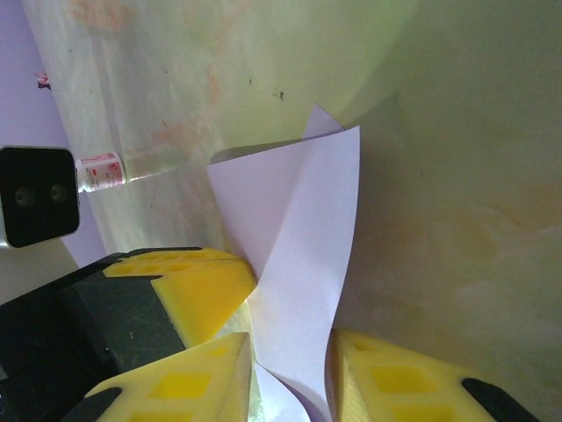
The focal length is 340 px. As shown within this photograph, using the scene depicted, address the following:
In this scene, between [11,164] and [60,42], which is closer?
[11,164]

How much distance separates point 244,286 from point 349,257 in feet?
0.207

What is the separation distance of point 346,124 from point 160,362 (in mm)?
71

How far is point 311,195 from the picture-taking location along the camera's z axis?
0.106 meters

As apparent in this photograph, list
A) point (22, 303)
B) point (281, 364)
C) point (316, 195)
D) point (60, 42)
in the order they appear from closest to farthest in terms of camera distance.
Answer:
point (316, 195)
point (22, 303)
point (281, 364)
point (60, 42)

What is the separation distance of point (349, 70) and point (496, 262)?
5.3 cm

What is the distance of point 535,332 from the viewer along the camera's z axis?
6.5 cm

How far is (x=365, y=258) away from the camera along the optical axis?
9.6 centimetres

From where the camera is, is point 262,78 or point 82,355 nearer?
point 262,78

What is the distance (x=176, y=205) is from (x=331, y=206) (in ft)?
0.462

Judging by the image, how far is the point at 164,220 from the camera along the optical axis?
0.246 m

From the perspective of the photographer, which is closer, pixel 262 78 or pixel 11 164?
pixel 262 78

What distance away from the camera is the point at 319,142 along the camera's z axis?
0.097 m

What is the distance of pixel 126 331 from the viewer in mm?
134

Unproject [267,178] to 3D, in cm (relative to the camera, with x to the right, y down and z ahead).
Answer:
(-0.6, -1.2, 12.3)

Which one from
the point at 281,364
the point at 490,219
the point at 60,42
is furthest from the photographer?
the point at 60,42

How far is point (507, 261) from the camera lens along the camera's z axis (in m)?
0.065

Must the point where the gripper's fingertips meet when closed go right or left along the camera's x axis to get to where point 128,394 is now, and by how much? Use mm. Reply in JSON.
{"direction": "left", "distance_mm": 30}

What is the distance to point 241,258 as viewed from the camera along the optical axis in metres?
0.154

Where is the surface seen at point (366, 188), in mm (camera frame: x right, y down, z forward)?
(21, -6, 88)

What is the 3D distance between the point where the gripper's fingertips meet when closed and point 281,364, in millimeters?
74

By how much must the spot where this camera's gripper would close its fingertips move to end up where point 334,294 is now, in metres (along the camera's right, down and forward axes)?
(0.015, -0.009, 0.018)

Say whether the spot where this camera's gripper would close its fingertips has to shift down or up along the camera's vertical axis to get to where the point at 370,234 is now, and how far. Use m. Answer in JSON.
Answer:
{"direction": "up", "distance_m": 0.030}

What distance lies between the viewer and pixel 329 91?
0.088 metres

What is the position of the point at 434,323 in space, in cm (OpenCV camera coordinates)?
(3.7, 2.8, 8.3)

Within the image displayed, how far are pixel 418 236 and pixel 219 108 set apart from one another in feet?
0.303

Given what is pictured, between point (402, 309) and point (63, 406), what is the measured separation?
0.439 feet
